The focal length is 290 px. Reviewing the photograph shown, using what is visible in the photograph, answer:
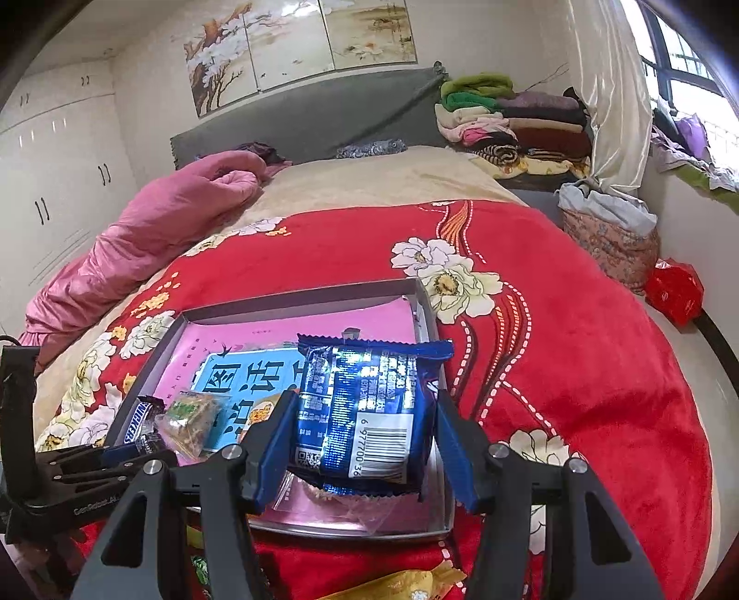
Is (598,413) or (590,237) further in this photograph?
(590,237)

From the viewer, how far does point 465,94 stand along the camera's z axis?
1.140 metres

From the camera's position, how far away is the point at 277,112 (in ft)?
5.051

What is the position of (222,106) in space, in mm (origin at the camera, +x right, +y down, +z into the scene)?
(-1169, -1754, 1574)

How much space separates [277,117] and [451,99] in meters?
1.193

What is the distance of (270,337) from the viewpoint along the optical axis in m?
0.288

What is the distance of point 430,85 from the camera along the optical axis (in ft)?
4.437

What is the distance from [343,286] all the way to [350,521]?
0.712ft

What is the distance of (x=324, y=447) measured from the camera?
97 mm

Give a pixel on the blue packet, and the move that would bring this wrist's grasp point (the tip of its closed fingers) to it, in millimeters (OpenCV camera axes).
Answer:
(370,411), offset (0, -4, -28)

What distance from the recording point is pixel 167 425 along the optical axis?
18.2 cm

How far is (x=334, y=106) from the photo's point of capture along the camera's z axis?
1.512m

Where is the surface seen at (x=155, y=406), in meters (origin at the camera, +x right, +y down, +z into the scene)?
(-0.211, 0.084, 0.217)

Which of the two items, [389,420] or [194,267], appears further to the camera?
[194,267]

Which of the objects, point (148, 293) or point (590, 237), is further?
point (590, 237)

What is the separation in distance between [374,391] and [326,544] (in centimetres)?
11.0

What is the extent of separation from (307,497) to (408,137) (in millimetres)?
1982

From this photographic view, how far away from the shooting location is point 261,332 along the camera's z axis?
0.297m
